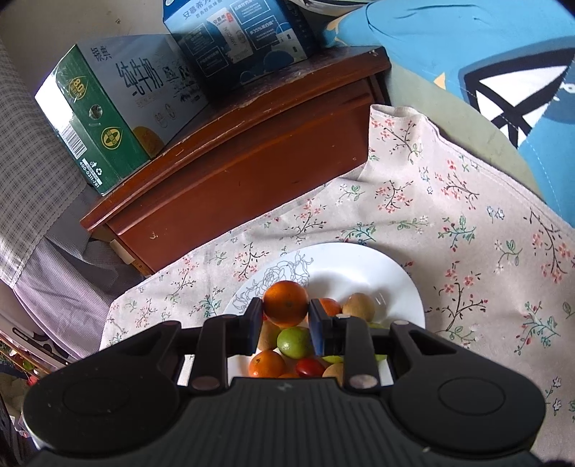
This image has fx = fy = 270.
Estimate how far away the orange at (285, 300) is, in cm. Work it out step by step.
Actual size ≈ 2.5 cm
Edge pixels: (282, 281), (289, 326)
Apparent size = √((289 - 282)² + (326 - 281)²) = 46 px
Distance = focal length × actual size / apparent size = 270 × 2.5 / 46 = 14.7 cm
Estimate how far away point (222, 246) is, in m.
0.38
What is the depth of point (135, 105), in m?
0.27
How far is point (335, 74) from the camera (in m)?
0.25
